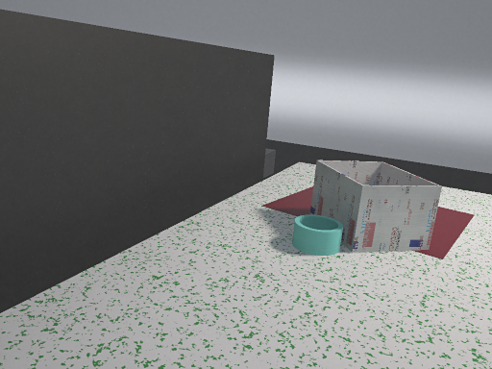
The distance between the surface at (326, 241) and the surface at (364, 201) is 105 mm.
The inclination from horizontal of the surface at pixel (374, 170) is 90 deg.
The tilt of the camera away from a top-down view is 75 deg.
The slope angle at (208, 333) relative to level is 0 deg.
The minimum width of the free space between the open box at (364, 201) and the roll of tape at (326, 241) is 13 mm.
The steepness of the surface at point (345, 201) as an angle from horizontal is 90 deg.
